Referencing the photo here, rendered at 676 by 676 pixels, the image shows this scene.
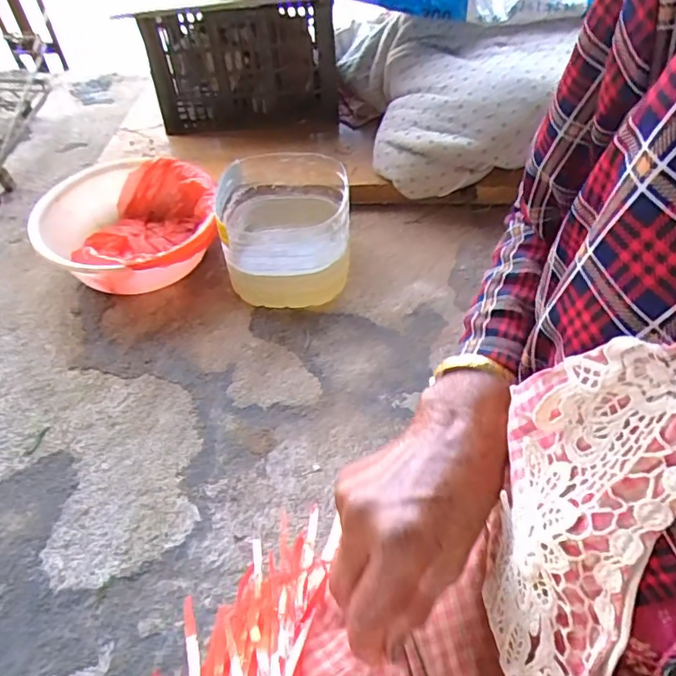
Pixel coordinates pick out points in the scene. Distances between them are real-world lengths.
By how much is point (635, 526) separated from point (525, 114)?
103.9cm

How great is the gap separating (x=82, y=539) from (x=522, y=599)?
2.375ft

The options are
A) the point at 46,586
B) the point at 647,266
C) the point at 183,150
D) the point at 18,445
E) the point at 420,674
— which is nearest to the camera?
the point at 647,266

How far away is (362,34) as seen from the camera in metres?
1.533

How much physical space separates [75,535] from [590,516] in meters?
0.784

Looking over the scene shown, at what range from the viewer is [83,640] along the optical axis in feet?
2.273

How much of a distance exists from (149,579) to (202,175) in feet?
2.605

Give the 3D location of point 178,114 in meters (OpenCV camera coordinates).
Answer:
(-0.420, -0.589, 1.402)

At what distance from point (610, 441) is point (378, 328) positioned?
2.745ft

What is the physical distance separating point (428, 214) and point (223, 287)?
0.502 m

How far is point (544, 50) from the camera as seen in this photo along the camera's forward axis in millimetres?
1097

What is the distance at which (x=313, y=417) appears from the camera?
912mm

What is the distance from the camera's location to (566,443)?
0.224 m

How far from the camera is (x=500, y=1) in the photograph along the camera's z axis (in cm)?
112.4

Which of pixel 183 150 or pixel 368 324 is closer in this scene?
pixel 368 324

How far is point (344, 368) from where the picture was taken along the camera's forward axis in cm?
97.7

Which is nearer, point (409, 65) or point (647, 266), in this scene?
point (647, 266)

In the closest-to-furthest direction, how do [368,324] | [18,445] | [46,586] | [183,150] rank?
[46,586]
[18,445]
[368,324]
[183,150]

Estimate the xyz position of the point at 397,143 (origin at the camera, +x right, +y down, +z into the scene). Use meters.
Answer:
(0.128, -0.422, 1.155)

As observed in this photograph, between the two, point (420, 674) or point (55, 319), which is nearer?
point (420, 674)

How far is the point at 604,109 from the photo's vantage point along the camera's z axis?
232mm

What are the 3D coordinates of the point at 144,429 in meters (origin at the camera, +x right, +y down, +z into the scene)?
(-0.327, 0.155, 0.899)

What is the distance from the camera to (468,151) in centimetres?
110.1
